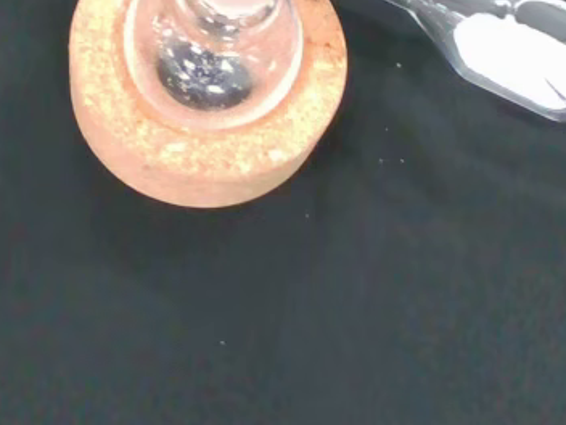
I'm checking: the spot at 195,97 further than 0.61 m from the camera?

No

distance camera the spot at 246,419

0.277 m

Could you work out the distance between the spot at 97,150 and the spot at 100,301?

0.043 m

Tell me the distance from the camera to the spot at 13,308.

0.272 m

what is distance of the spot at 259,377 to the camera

0.281 m

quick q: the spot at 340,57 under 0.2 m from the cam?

No

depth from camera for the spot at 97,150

0.284 m

